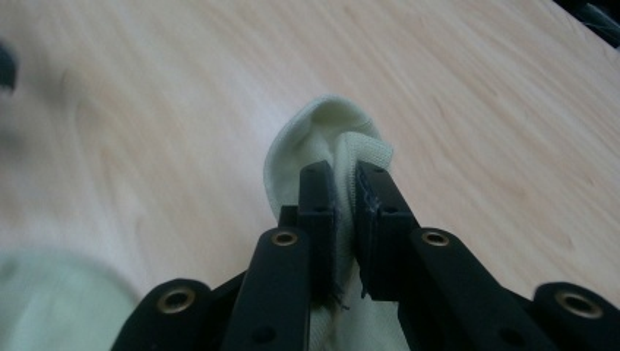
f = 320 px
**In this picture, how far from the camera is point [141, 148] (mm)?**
Approximately 189 mm.

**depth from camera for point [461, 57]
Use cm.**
Close to 29.0 cm.

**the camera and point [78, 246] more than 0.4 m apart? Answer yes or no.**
no

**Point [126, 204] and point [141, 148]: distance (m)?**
Best guess: 0.036 m.

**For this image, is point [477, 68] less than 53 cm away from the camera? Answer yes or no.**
yes

